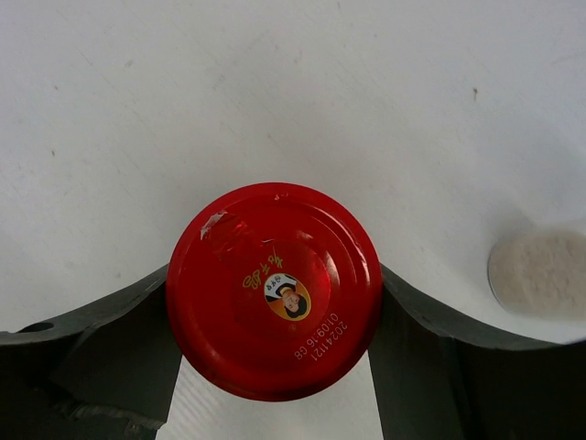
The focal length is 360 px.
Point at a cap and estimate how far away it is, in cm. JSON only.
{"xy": [276, 280], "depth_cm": 10.4}
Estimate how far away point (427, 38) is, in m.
0.279
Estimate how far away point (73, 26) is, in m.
0.255
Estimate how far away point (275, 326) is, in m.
0.103
